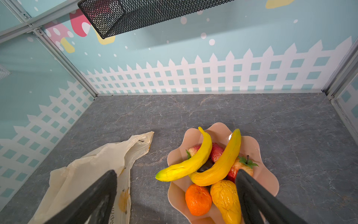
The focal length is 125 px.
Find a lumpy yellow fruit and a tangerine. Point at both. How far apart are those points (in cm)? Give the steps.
Lumpy yellow fruit: pixel (225, 198), depth ≈ 26.5 cm
Tangerine: pixel (197, 199), depth ≈ 27.9 cm
Difference in the image plane ≈ 5.9 cm
Depth difference = 27.9 - 26.5 = 1.4 cm
Distance = √(difference in the image plane² + depth difference²) = √(5.9² + 1.4²) = 6.1 cm
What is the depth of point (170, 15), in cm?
27.5
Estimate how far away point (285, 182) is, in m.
0.311
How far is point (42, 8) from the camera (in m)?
0.540
